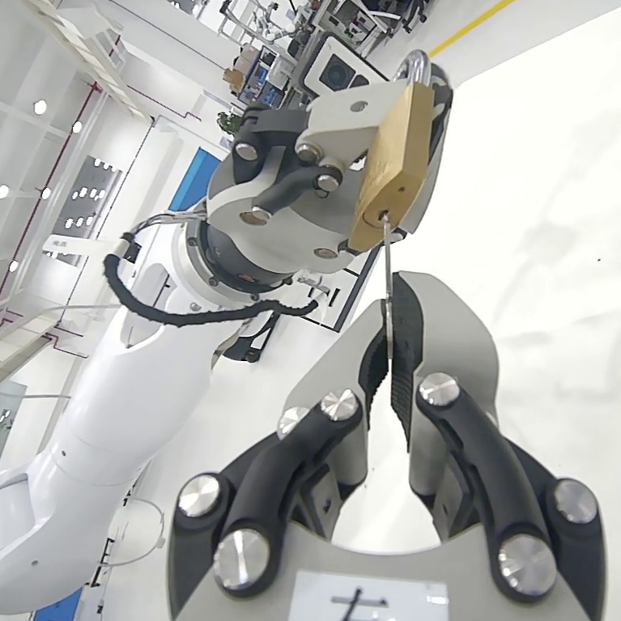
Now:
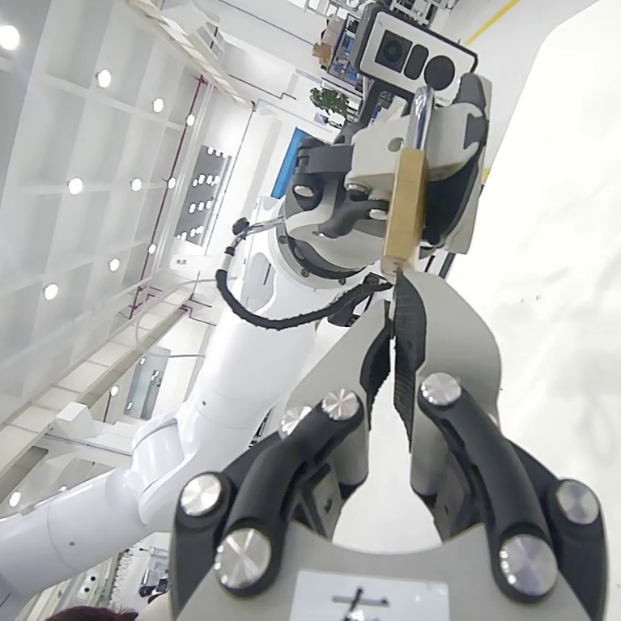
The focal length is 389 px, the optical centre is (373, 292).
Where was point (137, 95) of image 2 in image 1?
[16, 94]
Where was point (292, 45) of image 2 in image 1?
[202, 66]
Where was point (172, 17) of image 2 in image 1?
[69, 18]
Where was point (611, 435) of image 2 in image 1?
hidden
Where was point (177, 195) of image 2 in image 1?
[52, 207]
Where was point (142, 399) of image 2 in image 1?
out of view
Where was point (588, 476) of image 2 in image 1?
hidden
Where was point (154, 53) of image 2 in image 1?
[42, 53]
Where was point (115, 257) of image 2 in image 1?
out of view
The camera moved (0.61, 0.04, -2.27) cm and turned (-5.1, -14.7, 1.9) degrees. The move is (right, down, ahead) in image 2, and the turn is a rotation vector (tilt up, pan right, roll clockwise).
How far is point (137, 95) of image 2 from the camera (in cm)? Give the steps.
Match in image 1: (16, 94)
Lens distortion: too large to triangulate
Depth ≈ 473.3 cm
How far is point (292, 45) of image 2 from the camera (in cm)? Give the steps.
Match in image 1: (202, 66)
Lens distortion: too large to triangulate
Depth ≈ 477.4 cm
